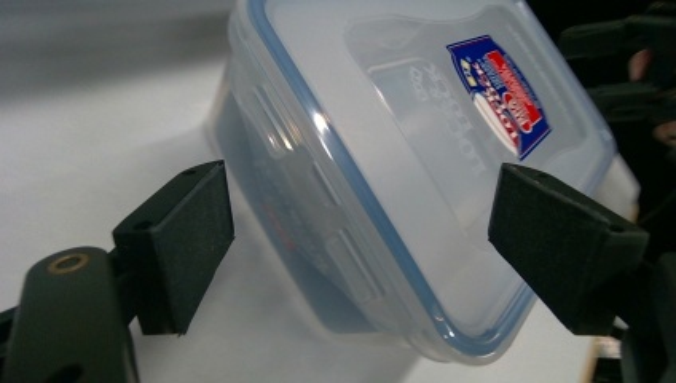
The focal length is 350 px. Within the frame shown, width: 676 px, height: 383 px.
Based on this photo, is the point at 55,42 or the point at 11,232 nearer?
the point at 11,232

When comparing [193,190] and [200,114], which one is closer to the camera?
[193,190]

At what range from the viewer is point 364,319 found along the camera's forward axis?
0.496 feet

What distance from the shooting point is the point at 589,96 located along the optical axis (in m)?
0.216

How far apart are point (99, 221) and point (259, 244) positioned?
0.054m

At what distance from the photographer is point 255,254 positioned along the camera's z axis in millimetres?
136

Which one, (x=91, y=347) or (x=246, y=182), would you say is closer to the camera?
(x=91, y=347)

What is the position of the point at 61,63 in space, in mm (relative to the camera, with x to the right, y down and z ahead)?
(-99, -46, 123)

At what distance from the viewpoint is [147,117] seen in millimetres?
132

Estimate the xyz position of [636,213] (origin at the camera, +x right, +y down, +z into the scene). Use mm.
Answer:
(315, 22, 362)

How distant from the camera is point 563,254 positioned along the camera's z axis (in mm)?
79

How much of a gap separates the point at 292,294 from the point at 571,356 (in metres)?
0.200

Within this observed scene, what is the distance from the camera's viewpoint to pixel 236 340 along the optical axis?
0.121 m

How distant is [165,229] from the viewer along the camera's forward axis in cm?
6.8

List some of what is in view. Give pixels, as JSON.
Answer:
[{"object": "label", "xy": [501, 96]}]

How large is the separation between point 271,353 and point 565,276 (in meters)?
0.098

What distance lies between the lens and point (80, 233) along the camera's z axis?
4.25 inches

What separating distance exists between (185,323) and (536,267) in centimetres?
8.5
